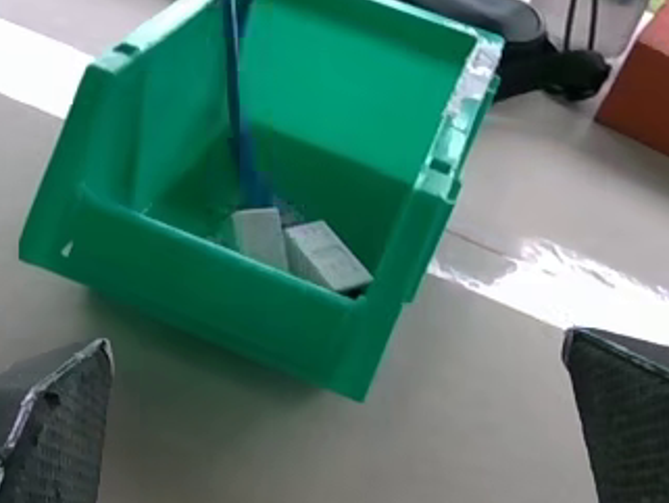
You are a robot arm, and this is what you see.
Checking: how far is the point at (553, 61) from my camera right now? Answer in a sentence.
The range from the camera to the point at (553, 61) is 20.2 in.
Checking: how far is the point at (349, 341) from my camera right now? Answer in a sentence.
The range from the camera to the point at (349, 341) is 9.4 in.
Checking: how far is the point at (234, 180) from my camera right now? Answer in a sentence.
The range from the camera to the point at (234, 180) is 13.3 in.
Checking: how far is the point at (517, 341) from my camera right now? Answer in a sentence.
The range from the camera to the point at (517, 341) is 12.9 in.
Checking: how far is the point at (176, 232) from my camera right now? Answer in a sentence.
The range from the camera to the point at (176, 232) is 9.4 in.
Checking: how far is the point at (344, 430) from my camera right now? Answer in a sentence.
The range from the camera to the point at (344, 430) is 10.3 in.
